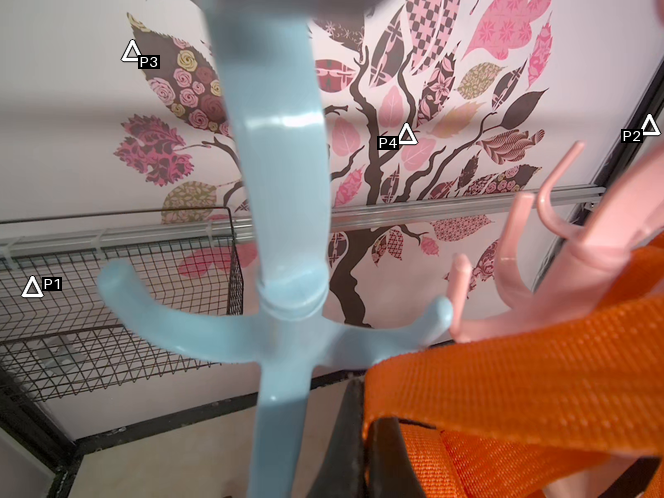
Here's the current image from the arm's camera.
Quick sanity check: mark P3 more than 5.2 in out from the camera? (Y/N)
Y

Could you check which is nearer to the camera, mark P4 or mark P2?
mark P4

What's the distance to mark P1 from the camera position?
17 in

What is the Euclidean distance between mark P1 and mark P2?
45 in

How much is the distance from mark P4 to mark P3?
14 in

